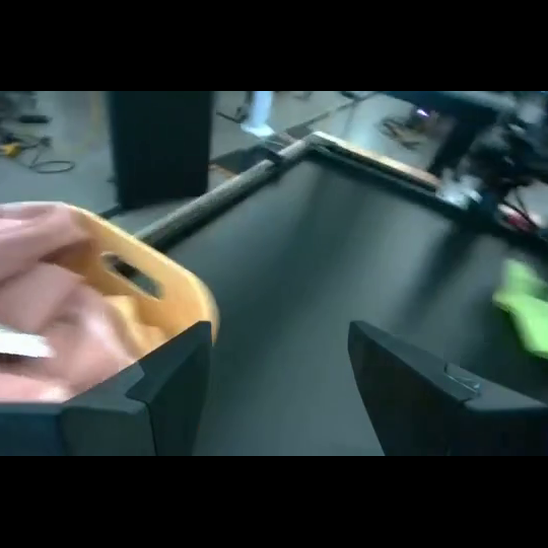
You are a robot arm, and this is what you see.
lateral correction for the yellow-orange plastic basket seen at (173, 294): left
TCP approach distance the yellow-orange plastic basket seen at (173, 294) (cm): 11
